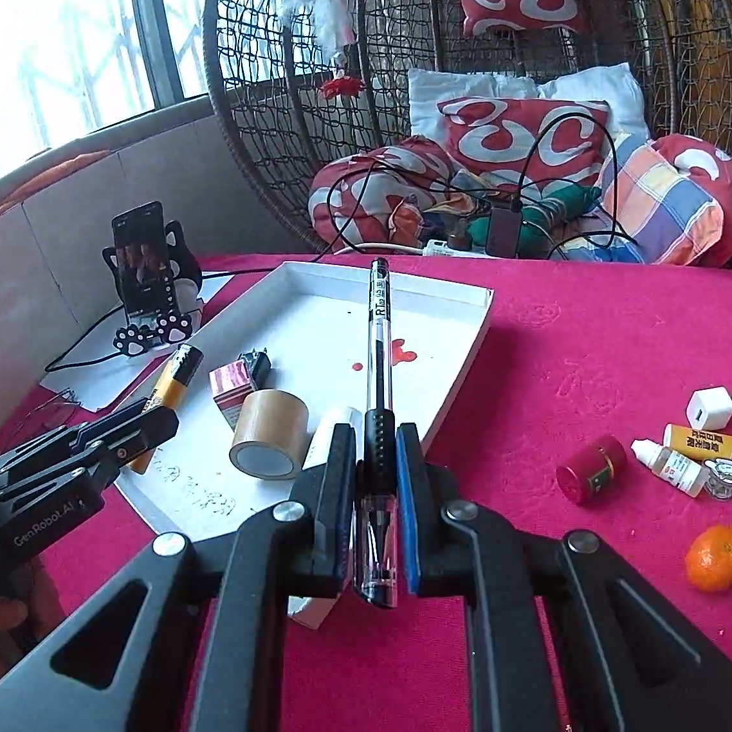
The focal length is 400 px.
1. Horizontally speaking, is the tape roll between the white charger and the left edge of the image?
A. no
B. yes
B. yes
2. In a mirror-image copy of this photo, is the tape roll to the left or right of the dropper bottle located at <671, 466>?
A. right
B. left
A. right
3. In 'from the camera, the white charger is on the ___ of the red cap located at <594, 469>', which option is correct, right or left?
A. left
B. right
B. right
